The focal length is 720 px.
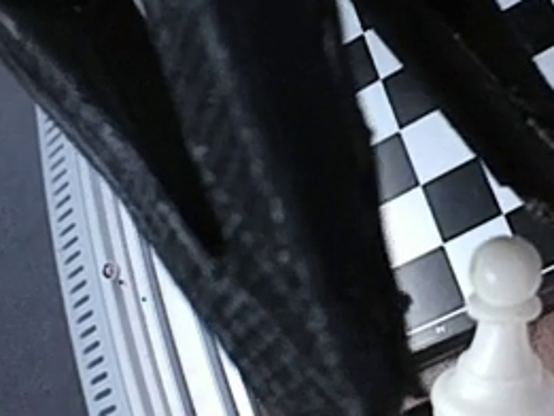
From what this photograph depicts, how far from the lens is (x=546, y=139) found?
7.9 cm

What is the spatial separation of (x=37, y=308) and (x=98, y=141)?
476 mm

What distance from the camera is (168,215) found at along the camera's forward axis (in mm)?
60

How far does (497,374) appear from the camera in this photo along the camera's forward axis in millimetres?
78

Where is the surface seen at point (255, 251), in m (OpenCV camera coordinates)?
(-0.001, 0.003, 0.048)

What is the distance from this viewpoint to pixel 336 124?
44mm

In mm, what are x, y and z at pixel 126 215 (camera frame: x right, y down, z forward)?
(-101, 6, 477)

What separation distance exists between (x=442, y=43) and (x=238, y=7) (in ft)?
0.186

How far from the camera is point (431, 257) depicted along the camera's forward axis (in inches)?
12.90

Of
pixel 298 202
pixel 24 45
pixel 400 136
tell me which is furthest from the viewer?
pixel 400 136

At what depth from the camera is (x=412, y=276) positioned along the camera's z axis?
332mm

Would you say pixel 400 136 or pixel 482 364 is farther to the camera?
pixel 400 136

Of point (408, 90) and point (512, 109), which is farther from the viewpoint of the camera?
point (408, 90)

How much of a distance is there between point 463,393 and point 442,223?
25.5cm

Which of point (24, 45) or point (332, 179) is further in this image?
point (24, 45)

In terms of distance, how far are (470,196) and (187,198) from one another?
0.279 metres

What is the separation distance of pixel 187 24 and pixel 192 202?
0.76 inches

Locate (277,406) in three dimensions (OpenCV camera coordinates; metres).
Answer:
(0.000, 0.016, 0.056)

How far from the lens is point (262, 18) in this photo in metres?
0.042

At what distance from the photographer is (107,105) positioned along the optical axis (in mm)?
66

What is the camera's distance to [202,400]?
40.8 centimetres

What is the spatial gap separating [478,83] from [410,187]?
0.257 meters

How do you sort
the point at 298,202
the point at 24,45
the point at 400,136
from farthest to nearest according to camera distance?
the point at 400,136 > the point at 24,45 > the point at 298,202
